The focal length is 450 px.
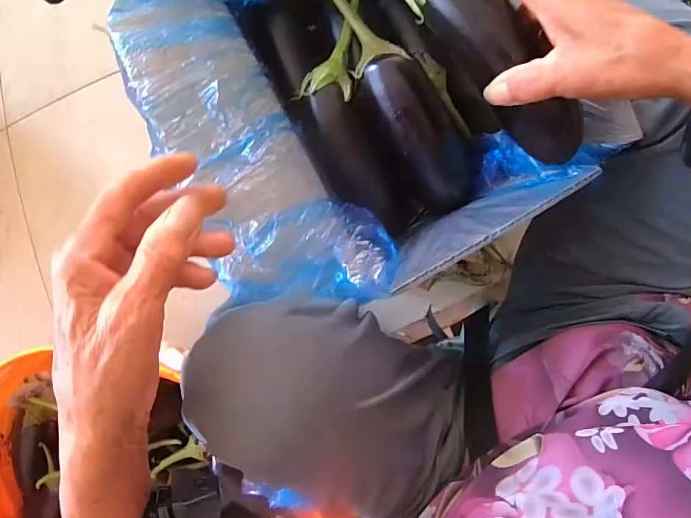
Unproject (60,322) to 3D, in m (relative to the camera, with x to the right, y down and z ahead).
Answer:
(-0.128, 0.027, 0.173)

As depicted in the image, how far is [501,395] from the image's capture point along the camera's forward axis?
0.340 m

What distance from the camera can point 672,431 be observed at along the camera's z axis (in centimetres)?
18.7

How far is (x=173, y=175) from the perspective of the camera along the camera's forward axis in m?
0.219

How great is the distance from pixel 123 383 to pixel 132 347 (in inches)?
0.71

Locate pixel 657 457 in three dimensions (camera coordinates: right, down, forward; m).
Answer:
(0.175, 0.105, 0.187)

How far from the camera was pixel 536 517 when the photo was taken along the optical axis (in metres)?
0.207

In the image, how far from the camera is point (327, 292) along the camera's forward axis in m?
0.339

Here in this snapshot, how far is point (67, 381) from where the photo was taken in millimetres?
169

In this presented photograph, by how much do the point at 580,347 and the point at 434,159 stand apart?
0.648 feet

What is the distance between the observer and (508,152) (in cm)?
34.4

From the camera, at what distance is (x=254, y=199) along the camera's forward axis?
31.9cm

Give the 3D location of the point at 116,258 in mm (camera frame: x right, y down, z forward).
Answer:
(-112, -1, 202)

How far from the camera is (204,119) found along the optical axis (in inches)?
12.92
